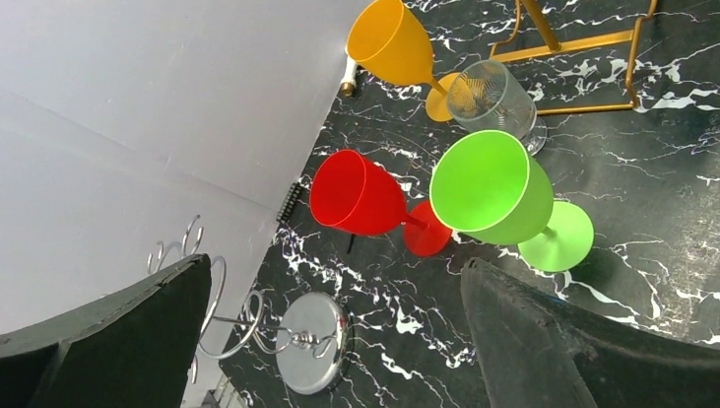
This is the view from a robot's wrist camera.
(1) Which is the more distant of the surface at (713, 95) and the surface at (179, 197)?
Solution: The surface at (179, 197).
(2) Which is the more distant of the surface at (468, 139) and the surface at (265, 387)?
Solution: The surface at (265, 387).
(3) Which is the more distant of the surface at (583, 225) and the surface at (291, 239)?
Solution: The surface at (291, 239).
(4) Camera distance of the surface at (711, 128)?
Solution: About 385 millimeters.
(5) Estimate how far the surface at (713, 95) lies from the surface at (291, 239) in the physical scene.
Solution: About 584 millimeters.
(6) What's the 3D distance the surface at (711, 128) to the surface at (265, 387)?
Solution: About 646 millimeters.
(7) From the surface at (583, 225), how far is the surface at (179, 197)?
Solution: About 560 millimeters.
